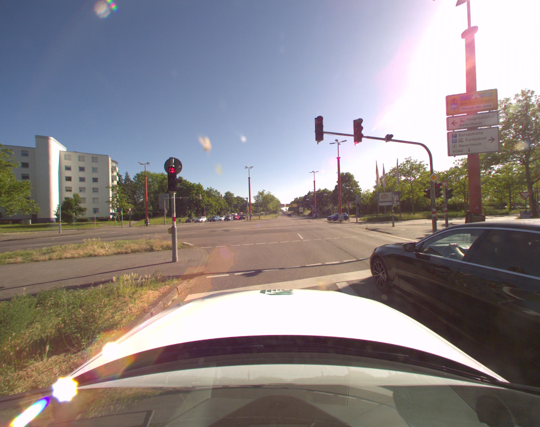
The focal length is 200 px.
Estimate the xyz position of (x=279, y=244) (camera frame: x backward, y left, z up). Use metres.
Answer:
(-10.28, -0.30, -1.62)

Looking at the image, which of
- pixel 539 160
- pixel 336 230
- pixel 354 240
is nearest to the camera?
pixel 354 240

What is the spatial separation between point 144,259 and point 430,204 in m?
86.9

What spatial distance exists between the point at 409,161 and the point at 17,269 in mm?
45000

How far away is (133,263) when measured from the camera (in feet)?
22.2

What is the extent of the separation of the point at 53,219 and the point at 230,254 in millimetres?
65236

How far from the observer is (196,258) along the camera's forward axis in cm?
723

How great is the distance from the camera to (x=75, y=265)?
6.86m

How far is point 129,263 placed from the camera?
21.9 feet

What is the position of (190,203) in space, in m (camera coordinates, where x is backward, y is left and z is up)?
(-63.23, 26.04, 2.60)

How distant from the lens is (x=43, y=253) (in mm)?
8583

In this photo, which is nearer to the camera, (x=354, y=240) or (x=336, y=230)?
(x=354, y=240)

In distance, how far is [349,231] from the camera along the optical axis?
53.4 feet

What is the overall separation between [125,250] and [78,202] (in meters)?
51.5

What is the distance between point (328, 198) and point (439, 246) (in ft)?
237

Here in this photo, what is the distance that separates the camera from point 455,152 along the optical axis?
963 cm

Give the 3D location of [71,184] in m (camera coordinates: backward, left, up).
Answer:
(-53.10, 53.12, 7.25)

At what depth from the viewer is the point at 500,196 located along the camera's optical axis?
7122 centimetres

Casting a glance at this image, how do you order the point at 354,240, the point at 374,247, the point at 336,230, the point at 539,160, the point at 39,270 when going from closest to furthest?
1. the point at 374,247
2. the point at 39,270
3. the point at 354,240
4. the point at 336,230
5. the point at 539,160

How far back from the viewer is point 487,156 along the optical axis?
2424 centimetres

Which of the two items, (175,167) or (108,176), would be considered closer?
(175,167)

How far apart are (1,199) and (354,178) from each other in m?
79.6

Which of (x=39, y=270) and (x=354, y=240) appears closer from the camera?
(x=39, y=270)
